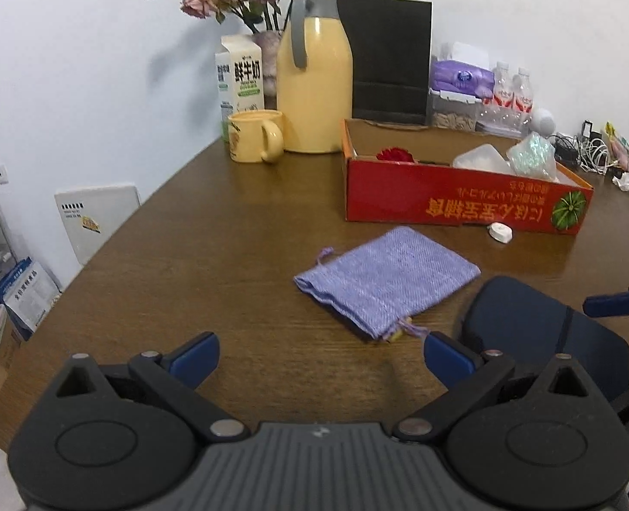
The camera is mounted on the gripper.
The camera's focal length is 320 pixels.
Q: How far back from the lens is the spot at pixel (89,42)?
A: Its depth is about 62.3 cm.
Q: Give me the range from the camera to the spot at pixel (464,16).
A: Depth: 56.4 cm.
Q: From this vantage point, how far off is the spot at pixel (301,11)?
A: Its depth is about 38.9 cm.
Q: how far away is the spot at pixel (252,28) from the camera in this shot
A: Depth: 54.4 cm.
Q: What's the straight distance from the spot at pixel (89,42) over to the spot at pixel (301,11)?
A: Somewhere around 74.6 cm.
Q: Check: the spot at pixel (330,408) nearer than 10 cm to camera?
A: No
